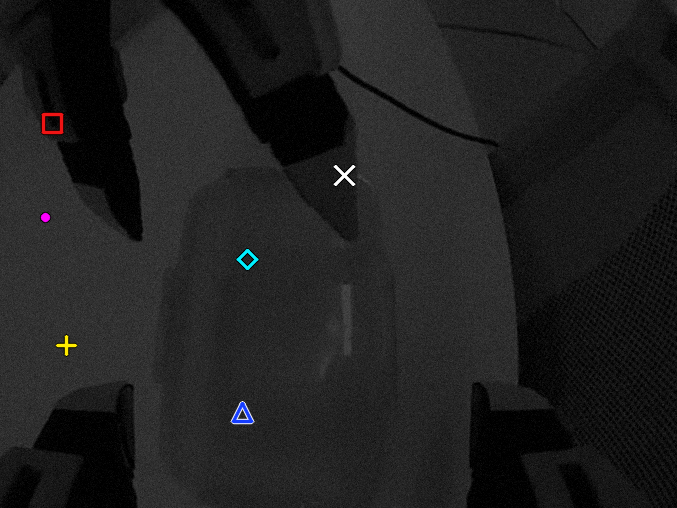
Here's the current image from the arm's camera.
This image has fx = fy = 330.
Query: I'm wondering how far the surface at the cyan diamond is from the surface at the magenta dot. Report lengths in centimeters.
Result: 28.5
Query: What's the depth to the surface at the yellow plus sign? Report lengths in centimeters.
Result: 21.7
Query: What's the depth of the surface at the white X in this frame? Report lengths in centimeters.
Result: 9.4
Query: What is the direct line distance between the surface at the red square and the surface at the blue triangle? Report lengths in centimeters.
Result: 20.2
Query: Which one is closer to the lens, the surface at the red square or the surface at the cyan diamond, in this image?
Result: surface at the red square
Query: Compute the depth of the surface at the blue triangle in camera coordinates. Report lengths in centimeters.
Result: 19.8
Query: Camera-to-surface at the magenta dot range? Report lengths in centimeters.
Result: 27.3
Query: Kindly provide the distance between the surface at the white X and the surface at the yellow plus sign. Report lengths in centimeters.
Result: 30.2
